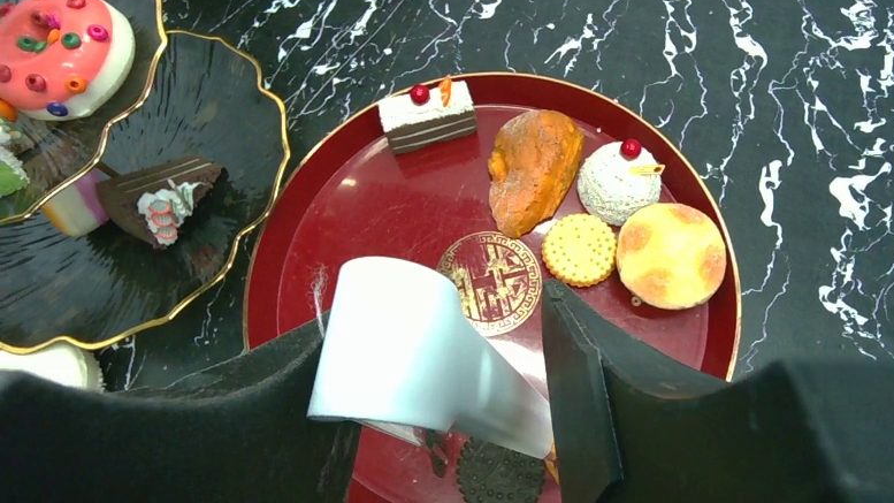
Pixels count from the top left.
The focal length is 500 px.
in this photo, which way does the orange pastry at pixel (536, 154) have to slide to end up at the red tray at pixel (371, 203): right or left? Left
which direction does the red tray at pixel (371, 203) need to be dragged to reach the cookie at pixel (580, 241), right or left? Right
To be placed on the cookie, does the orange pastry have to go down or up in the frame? Down
